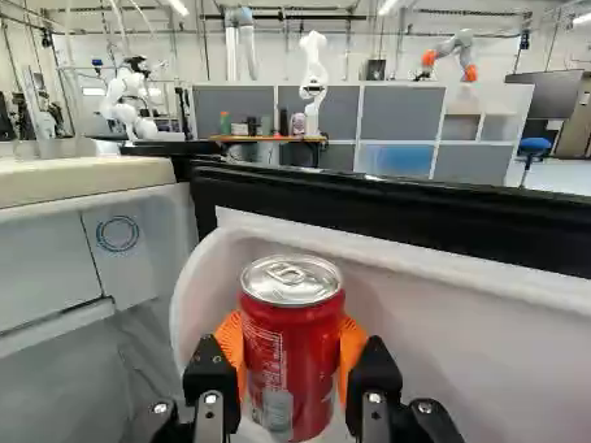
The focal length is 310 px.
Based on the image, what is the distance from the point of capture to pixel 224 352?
14.7 centimetres

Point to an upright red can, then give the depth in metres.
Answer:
[291,342], 0.153 metres

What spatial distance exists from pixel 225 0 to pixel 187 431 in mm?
9181

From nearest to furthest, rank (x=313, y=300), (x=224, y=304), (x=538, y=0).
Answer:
(x=313, y=300)
(x=224, y=304)
(x=538, y=0)

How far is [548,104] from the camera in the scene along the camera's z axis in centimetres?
761.4

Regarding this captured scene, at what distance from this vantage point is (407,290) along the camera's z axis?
0.176 metres

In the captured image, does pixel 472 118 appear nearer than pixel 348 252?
No

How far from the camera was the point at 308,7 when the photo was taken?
781.1 cm

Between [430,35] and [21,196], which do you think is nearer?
[21,196]

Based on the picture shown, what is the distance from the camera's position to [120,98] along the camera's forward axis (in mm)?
2283

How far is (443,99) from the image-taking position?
3.438 metres

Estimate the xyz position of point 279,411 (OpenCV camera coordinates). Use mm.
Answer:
(-9, 111, 168)

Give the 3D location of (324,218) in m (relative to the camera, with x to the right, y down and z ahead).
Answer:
(0.017, 0.000, 0.196)

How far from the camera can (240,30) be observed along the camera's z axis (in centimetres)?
370.9

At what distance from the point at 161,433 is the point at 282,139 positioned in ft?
9.900

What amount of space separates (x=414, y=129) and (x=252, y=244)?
12.020 ft

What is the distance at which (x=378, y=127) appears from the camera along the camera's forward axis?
11.490 feet

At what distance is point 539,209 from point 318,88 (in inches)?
105.69
